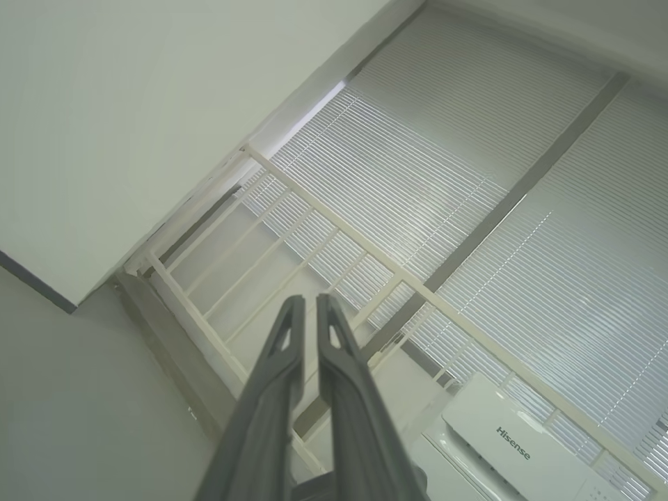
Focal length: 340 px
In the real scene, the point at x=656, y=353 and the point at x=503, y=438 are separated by 3.4 ft, point to point.
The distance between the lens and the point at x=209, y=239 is 4.9 ft.
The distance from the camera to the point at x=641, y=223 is 4.0 ft.
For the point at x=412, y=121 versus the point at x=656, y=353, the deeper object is the point at x=412, y=121.
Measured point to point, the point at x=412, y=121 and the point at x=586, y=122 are 2.3 ft apart.
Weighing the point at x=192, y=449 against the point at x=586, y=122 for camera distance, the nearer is the point at x=192, y=449.
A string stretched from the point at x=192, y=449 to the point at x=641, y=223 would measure 5.8 ft.
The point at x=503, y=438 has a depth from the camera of 1.6 ft.
